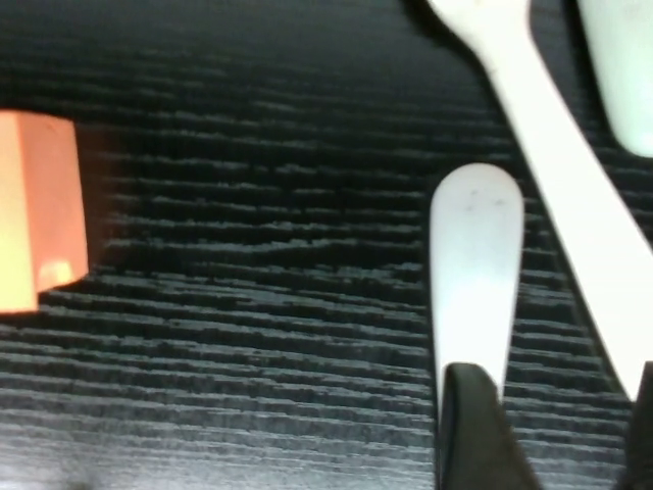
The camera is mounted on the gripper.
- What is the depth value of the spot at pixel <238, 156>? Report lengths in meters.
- ~0.156 meters
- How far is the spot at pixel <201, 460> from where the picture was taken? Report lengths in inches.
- ~6.5 inches
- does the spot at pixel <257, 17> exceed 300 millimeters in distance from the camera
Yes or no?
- No
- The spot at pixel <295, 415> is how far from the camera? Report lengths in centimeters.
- ~16.6 centimeters
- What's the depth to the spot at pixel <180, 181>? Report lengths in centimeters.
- ~15.5 centimeters
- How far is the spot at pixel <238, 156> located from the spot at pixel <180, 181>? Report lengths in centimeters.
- ~1.6 centimeters
